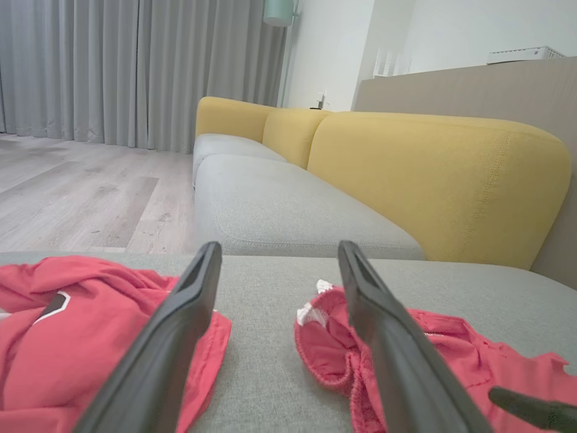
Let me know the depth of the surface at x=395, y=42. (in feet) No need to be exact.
6 feet

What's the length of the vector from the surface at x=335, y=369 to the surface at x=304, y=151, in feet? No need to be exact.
5 feet

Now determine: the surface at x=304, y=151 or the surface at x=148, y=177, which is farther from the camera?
the surface at x=148, y=177

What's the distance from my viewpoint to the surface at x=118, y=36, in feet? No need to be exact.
10 feet

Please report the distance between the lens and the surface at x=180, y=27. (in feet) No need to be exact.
10 feet

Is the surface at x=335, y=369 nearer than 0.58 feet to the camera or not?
no

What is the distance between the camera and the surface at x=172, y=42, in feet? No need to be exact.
10 feet

